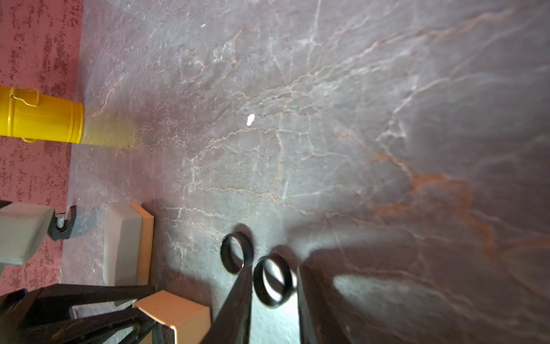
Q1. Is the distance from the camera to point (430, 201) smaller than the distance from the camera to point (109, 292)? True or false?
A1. true

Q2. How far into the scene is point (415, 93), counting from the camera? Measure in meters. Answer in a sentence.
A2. Relative to the camera, point (415, 93) sits at a depth of 0.072 m.

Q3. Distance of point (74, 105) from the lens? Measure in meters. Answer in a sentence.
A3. From the look of it, point (74, 105) is 0.432 m from the camera.

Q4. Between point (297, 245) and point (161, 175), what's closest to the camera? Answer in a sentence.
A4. Of point (297, 245) and point (161, 175), the lower depth value goes to point (297, 245).

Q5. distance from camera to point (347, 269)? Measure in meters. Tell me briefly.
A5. The z-distance from the camera to point (347, 269) is 0.085 m.

